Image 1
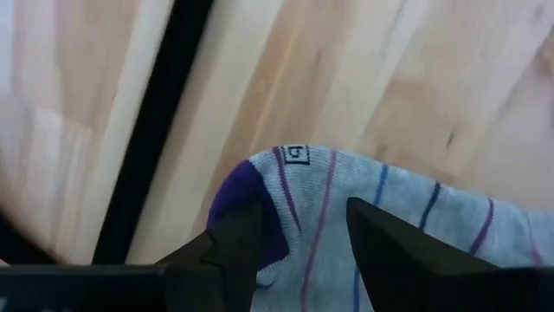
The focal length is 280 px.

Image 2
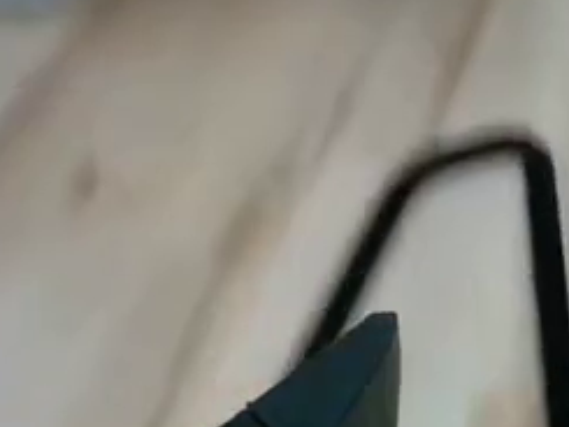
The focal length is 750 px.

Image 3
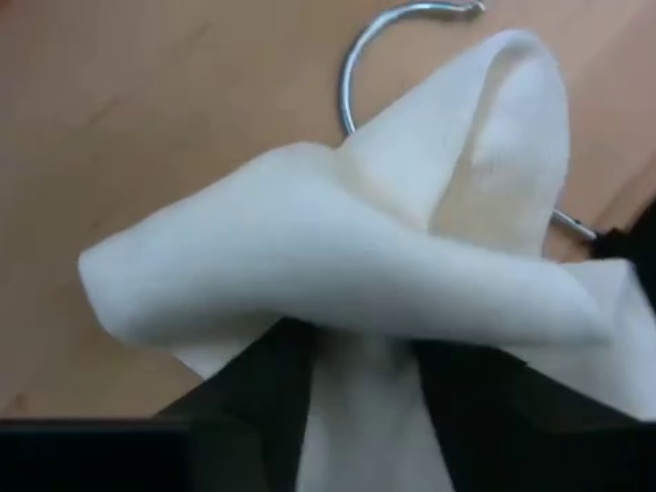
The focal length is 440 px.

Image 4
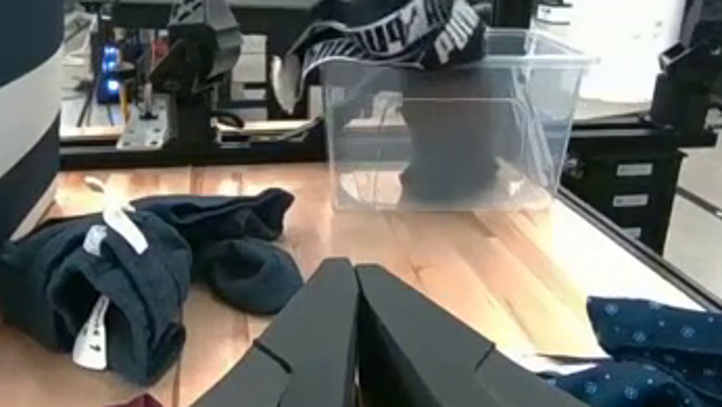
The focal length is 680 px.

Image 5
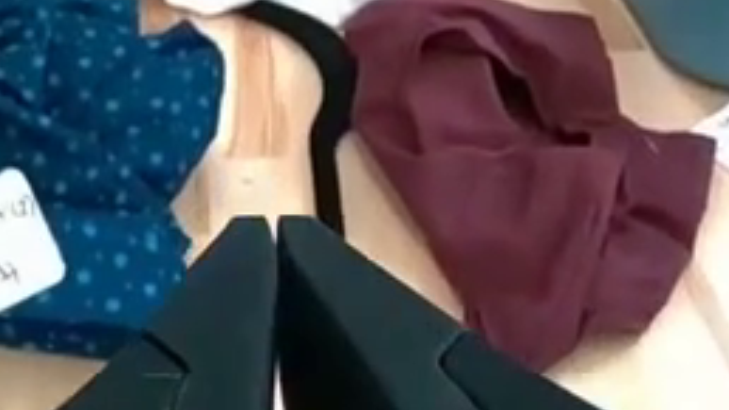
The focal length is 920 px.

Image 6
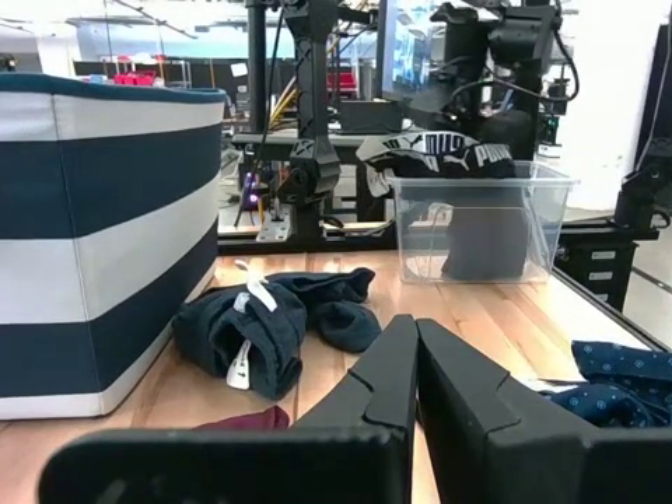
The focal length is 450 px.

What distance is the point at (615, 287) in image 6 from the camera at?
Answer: It's about 1049 millimetres away.
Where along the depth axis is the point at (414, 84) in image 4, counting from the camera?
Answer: Around 680 millimetres.
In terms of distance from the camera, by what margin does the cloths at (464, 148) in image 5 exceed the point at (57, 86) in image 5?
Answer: Looks like 61 millimetres.
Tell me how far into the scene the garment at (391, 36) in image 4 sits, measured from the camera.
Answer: Somewhere near 639 millimetres.
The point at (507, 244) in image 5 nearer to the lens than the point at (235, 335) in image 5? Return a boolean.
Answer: false
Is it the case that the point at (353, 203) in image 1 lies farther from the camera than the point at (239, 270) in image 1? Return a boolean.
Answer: true
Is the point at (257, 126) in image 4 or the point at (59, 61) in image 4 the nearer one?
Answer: That's the point at (59, 61) in image 4.
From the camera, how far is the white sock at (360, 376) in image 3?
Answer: About 105 millimetres from the camera.
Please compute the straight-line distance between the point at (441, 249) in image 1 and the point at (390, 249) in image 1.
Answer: 12 millimetres
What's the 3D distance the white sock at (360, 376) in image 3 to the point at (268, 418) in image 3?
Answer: It comes to 47 millimetres.
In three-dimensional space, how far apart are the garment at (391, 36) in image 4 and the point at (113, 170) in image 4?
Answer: Around 409 millimetres.
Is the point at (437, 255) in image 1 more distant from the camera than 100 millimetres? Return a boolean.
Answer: false
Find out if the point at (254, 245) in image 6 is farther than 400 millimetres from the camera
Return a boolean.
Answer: true
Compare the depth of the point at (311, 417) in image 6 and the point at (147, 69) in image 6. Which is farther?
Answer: It's the point at (147, 69) in image 6.
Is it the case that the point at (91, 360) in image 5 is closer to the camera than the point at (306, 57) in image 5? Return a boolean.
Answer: true
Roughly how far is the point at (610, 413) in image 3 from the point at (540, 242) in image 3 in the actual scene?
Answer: Best guess: 66 millimetres.
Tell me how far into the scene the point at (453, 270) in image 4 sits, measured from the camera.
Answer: The camera is 621 millimetres from the point at (453, 270) in image 4.
